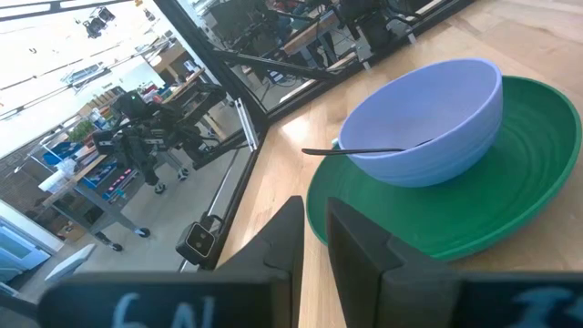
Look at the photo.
What's the left-right and up-down distance between where the gripper is pointing and the plate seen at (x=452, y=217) in mm? Answer: 131 mm to the right and 79 mm down in the gripper frame.
Project the fingertip-to-plate vector onto the approach axis: how long is it in mm? Answer: 129 mm more.
